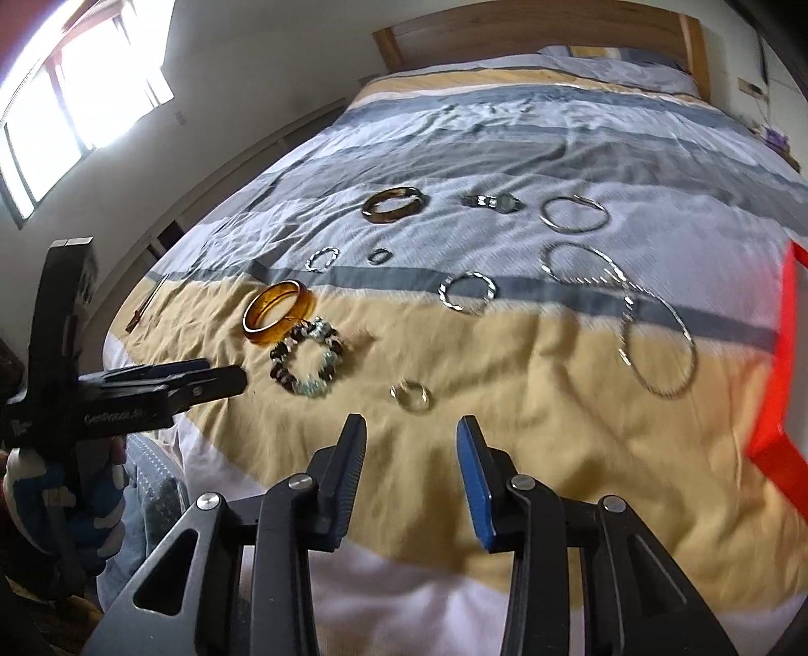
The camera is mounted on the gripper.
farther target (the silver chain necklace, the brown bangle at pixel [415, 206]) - the brown bangle
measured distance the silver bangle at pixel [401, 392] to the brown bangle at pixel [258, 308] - 20.2 centimeters
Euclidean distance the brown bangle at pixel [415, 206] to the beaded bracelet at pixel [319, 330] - 18.7 centimeters
